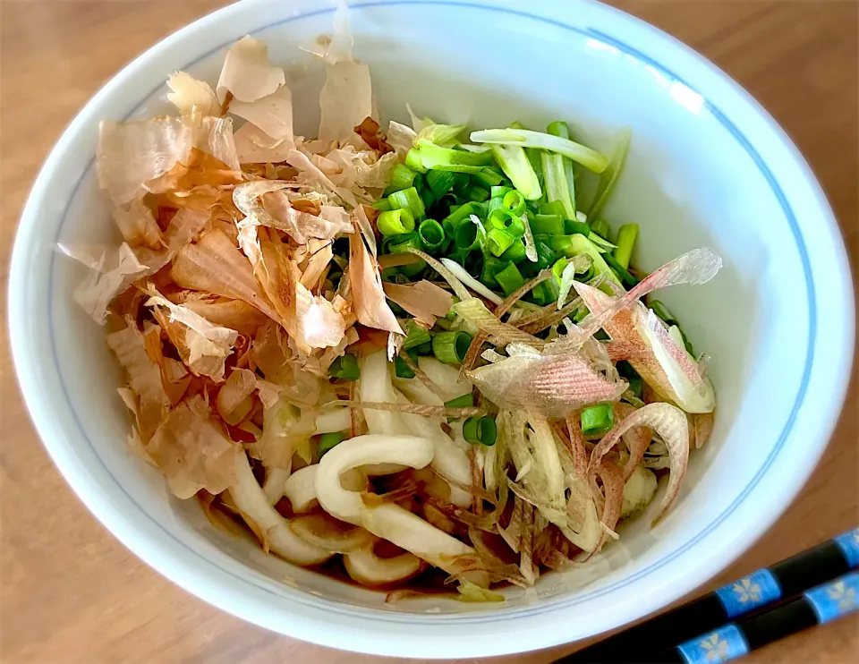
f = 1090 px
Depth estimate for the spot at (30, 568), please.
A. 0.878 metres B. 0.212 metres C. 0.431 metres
B. 0.212 metres
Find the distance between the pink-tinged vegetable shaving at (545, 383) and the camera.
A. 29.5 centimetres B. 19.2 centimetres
B. 19.2 centimetres
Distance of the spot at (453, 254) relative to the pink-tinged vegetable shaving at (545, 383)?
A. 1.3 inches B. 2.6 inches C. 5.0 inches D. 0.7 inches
A. 1.3 inches
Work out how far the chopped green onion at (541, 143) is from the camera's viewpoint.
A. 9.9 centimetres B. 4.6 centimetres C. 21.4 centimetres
C. 21.4 centimetres
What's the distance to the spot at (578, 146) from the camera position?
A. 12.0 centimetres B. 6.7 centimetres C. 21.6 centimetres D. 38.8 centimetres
C. 21.6 centimetres
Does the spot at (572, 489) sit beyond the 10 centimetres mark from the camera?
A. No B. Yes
B. Yes
